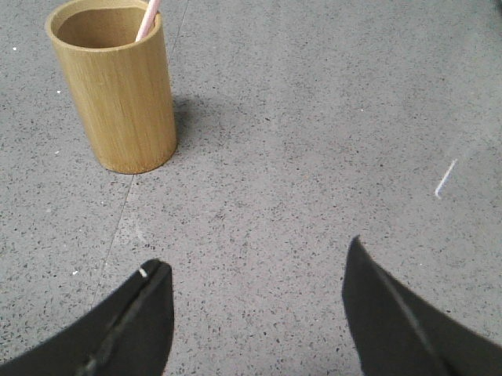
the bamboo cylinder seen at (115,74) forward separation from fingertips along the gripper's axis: 18.7 cm
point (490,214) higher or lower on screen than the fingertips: higher
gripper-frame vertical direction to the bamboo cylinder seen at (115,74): up
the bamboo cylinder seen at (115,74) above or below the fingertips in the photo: above
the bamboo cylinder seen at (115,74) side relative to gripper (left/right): left
